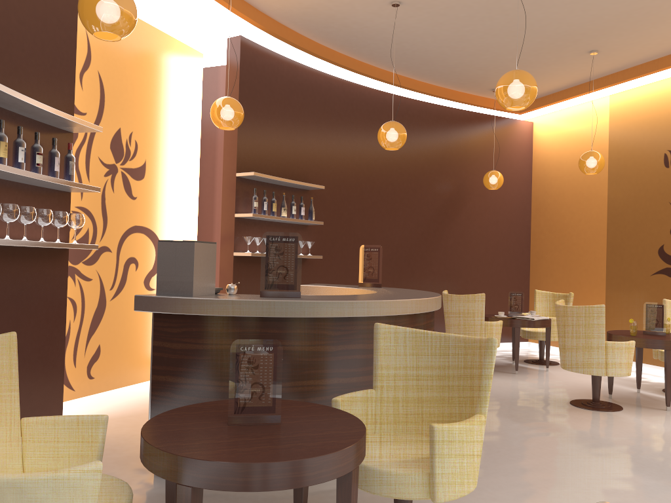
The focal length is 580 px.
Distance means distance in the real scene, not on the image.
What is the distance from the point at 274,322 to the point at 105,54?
145 inches

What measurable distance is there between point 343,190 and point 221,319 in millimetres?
4618

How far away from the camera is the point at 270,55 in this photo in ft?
22.4

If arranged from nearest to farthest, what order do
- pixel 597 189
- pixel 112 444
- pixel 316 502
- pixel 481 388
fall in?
1. pixel 481 388
2. pixel 316 502
3. pixel 112 444
4. pixel 597 189

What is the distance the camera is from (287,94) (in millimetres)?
7052

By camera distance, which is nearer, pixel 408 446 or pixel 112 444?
pixel 408 446

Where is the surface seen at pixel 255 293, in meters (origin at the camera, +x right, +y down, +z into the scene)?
(-0.92, 0.48, 6.64)

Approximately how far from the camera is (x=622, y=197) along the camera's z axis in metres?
8.18

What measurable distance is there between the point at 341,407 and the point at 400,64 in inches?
236

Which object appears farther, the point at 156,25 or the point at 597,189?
the point at 597,189

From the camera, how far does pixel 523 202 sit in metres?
9.70

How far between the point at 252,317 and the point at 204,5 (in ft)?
12.6

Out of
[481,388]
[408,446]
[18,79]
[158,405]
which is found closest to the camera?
[481,388]

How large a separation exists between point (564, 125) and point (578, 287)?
2.56 meters

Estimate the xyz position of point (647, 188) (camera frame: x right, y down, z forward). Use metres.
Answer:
(4.20, -0.84, 7.82)

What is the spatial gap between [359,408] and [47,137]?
9.53 feet

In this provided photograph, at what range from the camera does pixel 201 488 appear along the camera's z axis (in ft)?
6.36

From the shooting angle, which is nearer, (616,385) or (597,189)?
(616,385)

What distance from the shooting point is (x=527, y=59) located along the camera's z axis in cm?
745

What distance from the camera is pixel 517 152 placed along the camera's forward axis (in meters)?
9.66

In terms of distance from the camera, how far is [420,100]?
8715 millimetres

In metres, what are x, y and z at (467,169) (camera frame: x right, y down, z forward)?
(2.09, -1.30, 9.18)

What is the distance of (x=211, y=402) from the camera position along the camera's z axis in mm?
2641
